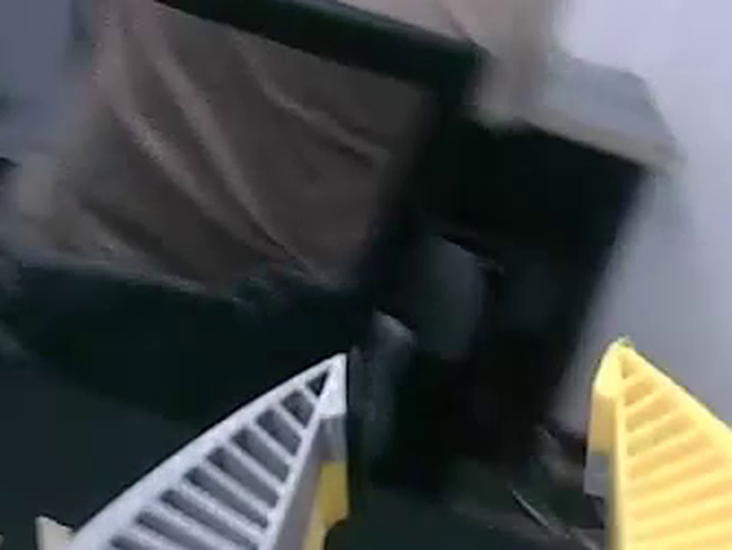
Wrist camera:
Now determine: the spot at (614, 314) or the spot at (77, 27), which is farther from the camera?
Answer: The spot at (614, 314)
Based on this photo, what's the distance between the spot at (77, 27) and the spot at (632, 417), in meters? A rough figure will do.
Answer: 0.68 m
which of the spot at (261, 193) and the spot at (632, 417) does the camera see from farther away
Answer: The spot at (261, 193)
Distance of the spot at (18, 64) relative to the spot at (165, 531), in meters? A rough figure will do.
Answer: 0.70 m
